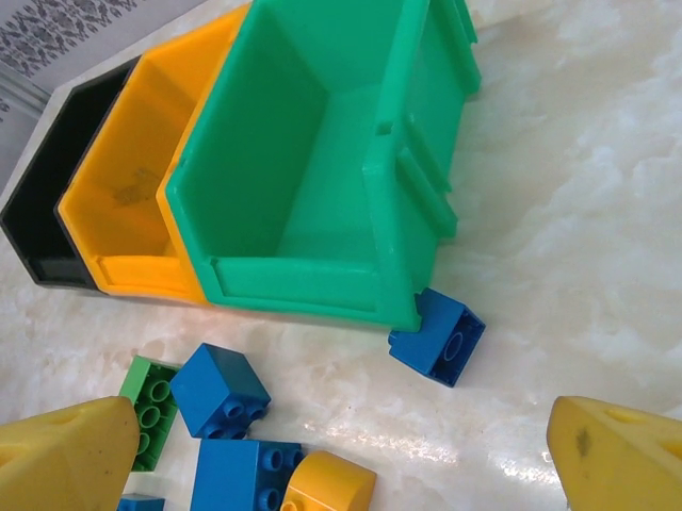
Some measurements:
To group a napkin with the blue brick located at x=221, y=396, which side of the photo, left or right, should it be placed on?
left
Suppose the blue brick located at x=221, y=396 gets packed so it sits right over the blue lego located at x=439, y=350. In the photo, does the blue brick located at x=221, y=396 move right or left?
right
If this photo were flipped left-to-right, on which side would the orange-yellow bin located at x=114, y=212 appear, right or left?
right
